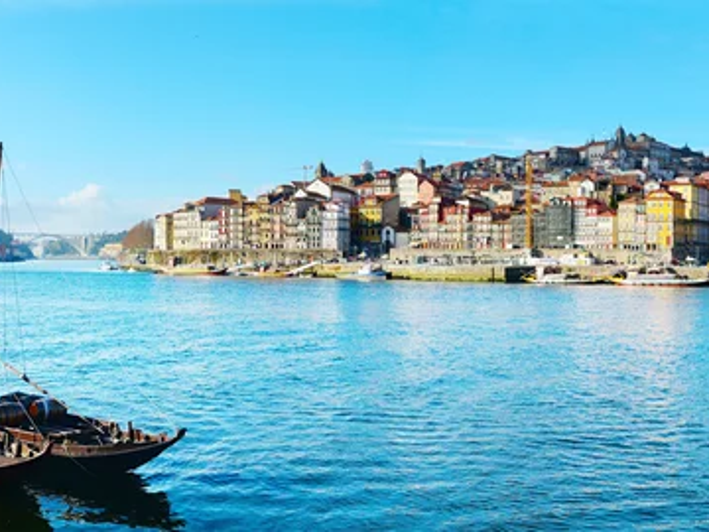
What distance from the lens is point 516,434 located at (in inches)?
869

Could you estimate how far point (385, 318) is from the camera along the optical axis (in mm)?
53405

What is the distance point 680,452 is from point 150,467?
1061 centimetres

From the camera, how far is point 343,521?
51.9 feet

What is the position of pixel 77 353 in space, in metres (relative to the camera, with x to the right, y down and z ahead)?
(-10.41, 3.30, 37.06)

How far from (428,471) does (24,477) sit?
727 cm

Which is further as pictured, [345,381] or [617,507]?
[345,381]

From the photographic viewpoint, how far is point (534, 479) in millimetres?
18285

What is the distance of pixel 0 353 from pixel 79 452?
2252cm

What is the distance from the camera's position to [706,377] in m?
31.5

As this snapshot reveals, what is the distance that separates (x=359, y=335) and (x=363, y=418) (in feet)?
65.9

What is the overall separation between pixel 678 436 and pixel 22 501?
45.4 feet

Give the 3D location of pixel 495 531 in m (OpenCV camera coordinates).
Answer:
(2.13, 4.02, 15.41)

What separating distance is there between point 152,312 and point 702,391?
1475 inches

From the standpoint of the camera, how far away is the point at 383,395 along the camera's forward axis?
27.1m

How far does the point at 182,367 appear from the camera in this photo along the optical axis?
32908mm

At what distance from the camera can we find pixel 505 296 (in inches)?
2926

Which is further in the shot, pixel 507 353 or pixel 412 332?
pixel 412 332

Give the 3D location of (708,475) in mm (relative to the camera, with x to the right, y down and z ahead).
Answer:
(6469, 3855, 18959)

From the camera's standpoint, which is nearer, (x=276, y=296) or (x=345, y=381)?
(x=345, y=381)

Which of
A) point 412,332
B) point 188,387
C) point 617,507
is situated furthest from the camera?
point 412,332

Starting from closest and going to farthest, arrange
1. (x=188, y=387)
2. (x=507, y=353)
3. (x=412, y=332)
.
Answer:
(x=188, y=387)
(x=507, y=353)
(x=412, y=332)

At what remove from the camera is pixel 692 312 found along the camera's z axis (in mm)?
57807
